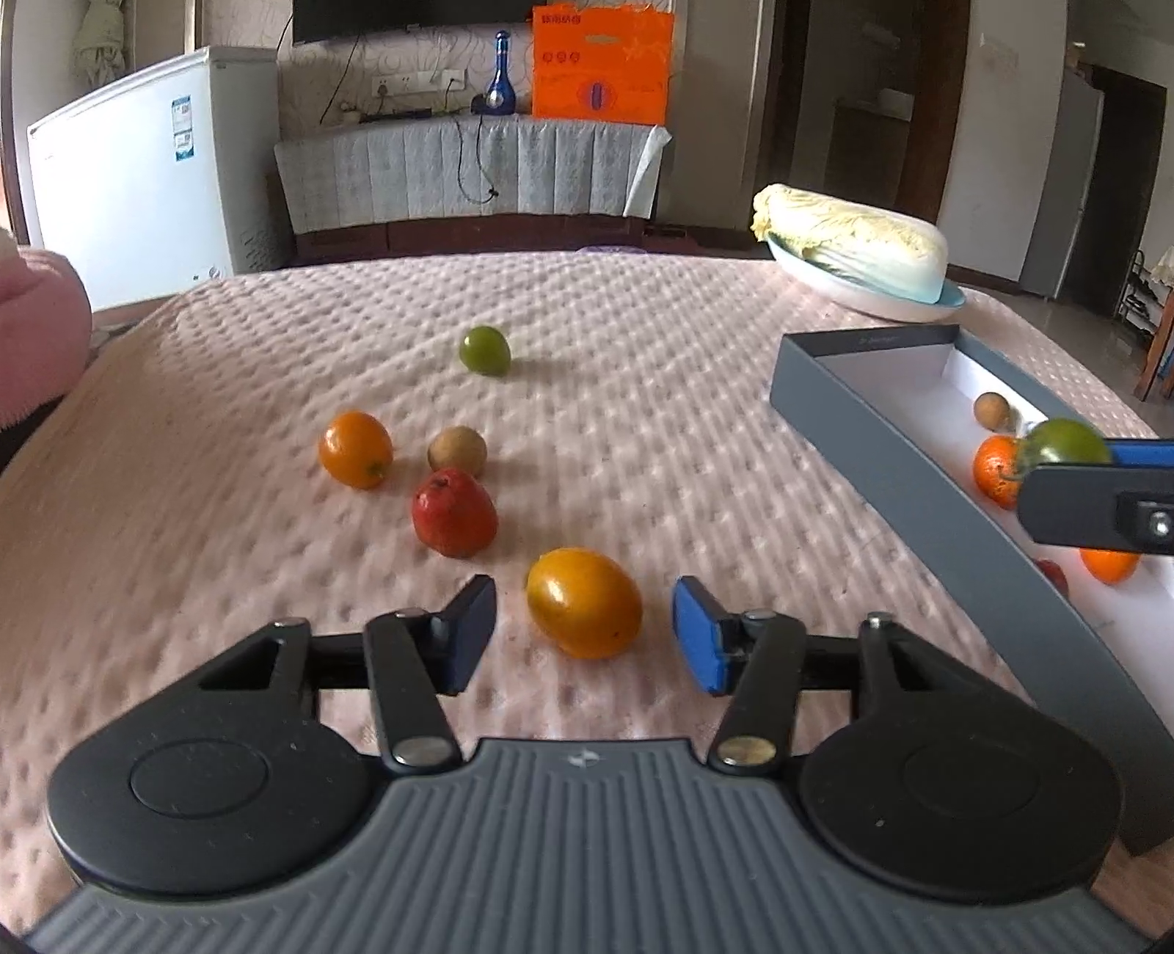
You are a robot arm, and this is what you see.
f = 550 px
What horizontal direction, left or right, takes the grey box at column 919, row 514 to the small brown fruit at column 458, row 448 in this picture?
left

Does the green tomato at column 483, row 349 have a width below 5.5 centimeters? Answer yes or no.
yes

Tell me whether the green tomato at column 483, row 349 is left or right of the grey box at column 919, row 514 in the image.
left

